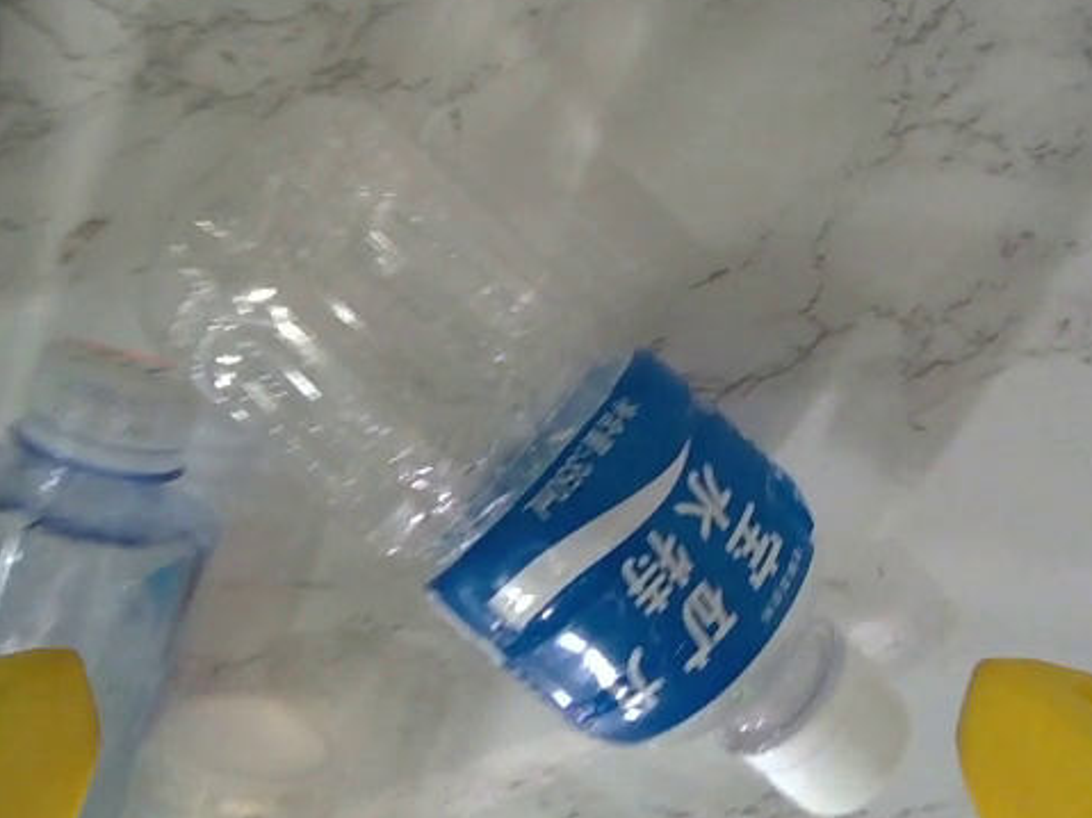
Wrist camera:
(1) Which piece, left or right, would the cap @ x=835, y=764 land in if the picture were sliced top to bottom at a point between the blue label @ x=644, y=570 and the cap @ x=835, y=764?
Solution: Right.
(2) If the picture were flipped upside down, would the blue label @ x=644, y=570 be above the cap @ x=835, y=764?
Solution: No.
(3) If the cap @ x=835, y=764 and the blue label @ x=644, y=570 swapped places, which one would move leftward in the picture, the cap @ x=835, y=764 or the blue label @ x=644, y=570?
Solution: The cap.
